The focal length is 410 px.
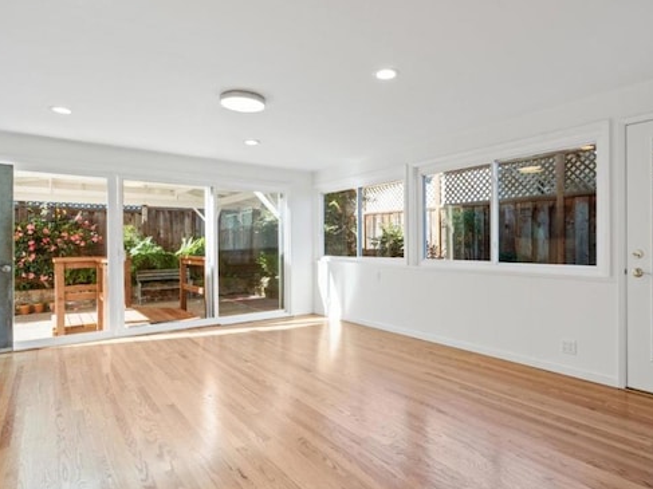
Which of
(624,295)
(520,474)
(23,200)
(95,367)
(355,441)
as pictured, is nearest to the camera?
(520,474)

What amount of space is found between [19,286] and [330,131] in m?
3.90

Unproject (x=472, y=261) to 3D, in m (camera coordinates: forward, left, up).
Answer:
(4.31, -1.56, -0.19)

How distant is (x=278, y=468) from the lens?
210 cm

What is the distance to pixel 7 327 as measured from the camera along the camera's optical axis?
14.7ft

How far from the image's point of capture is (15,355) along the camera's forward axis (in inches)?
173

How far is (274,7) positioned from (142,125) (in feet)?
8.36

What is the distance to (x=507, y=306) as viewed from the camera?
12.7ft

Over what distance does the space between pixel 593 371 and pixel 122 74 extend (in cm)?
419

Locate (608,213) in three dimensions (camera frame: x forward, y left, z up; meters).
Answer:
(3.14, -2.22, 0.24)

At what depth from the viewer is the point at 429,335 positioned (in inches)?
184

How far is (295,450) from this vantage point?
2274 millimetres

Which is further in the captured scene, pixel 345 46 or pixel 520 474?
pixel 345 46

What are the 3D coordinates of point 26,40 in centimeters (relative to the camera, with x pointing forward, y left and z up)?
(251, 172, 117)

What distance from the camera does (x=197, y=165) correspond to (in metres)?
5.67

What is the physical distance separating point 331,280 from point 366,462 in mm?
4225

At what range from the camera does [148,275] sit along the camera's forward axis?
565 cm

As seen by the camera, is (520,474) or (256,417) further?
(256,417)

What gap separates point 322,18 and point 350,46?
340 millimetres

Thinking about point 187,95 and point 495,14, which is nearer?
point 495,14

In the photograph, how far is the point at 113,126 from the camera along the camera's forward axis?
4197mm

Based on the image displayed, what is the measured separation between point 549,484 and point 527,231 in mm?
2467

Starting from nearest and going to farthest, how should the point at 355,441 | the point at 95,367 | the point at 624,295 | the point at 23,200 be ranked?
1. the point at 355,441
2. the point at 624,295
3. the point at 95,367
4. the point at 23,200
